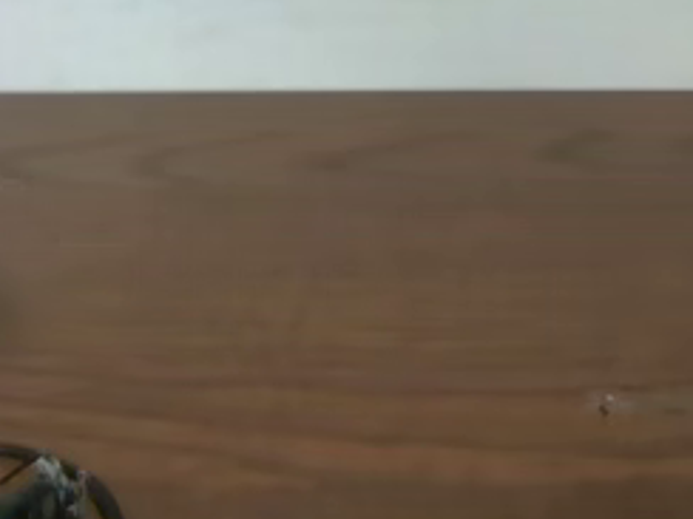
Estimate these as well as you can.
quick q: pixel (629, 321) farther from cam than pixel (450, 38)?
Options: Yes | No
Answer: No
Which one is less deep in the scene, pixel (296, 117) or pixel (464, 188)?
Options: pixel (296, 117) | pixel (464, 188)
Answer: pixel (464, 188)
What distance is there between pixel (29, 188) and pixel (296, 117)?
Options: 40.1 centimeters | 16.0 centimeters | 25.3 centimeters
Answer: 16.0 centimeters
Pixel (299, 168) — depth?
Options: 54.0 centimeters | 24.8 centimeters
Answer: 54.0 centimeters
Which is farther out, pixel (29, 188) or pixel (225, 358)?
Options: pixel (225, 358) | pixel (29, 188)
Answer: pixel (29, 188)
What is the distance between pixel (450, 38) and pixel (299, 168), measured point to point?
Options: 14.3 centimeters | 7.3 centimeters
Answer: 14.3 centimeters
